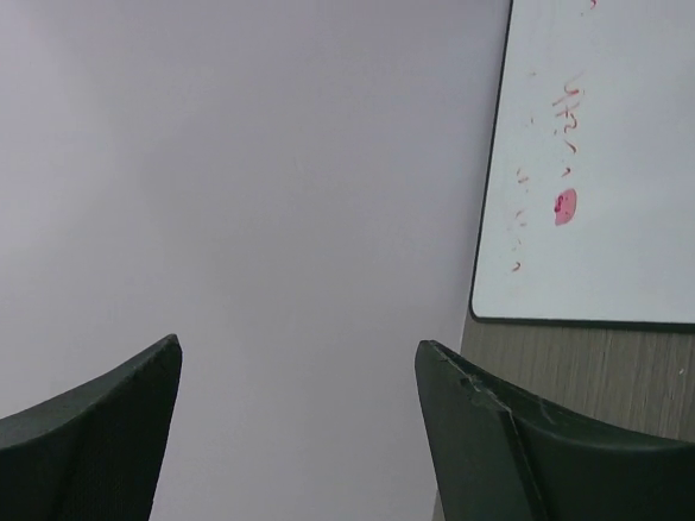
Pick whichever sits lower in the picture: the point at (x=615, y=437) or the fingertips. The point at (x=615, y=437) is lower in the picture.
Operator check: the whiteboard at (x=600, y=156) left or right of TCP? To center on the whiteboard at (x=600, y=156), the arm must translate right.
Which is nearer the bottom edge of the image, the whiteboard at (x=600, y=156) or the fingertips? The fingertips are nearer the bottom of the image than the whiteboard at (x=600, y=156).
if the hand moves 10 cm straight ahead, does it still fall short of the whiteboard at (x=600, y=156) yes
